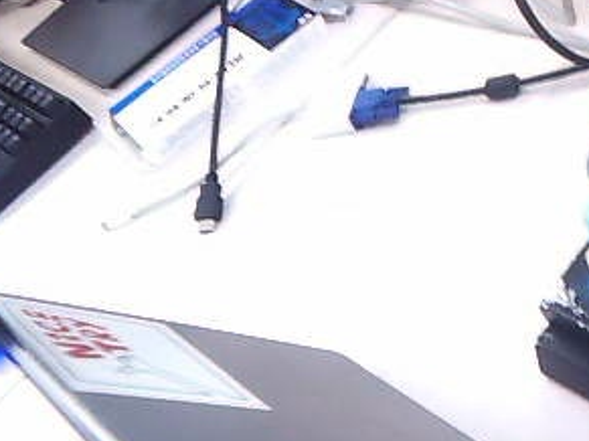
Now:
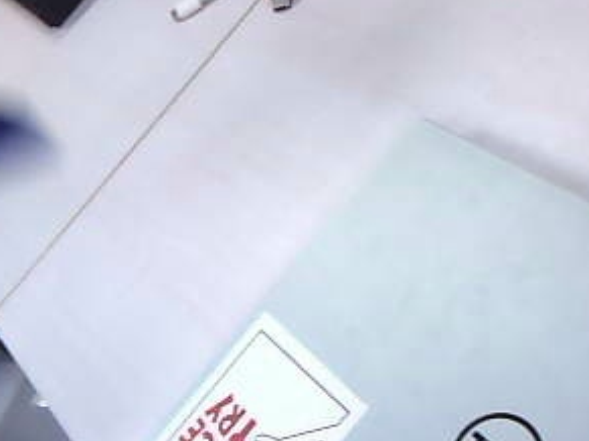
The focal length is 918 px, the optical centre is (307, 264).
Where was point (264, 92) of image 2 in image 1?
[184, 309]
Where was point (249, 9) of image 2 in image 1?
[176, 227]
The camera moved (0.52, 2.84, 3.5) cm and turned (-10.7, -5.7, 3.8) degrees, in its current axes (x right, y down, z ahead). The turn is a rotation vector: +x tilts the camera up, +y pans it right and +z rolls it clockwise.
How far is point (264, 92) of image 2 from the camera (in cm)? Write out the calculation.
Same point in image 1: (184, 309)
Lens distortion: small
With the camera's turn undone = (184, 309) rotated by (10.7, 5.7, -3.8) degrees = (273, 142)
Parallax in y = 142 - 92 = 50 px
Pixels from centre = 142 - 264 = -122 px
Depth = (focal length * move down - pixels from centre * move ahead) / parallax = (918 * 2.84 - (-122) * 3.5) / 50 = (2607.12 - (-427)) / 50 = 3034.12 / 50 = 60.7 cm
